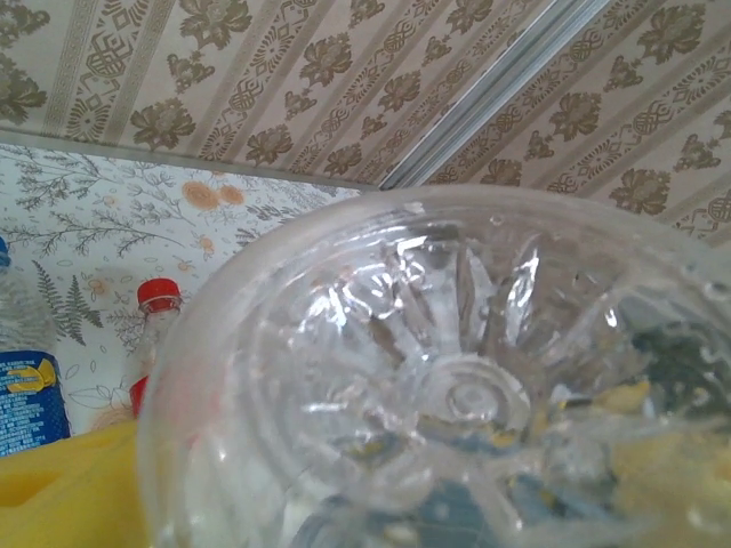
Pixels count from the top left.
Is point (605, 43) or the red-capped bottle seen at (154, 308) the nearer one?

the red-capped bottle seen at (154, 308)

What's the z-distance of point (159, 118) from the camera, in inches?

18.5 in

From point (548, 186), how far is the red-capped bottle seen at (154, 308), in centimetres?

54.7 cm

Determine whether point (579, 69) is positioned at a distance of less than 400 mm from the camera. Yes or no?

no

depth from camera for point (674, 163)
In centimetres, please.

54.3 cm

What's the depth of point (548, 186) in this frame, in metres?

0.645 m

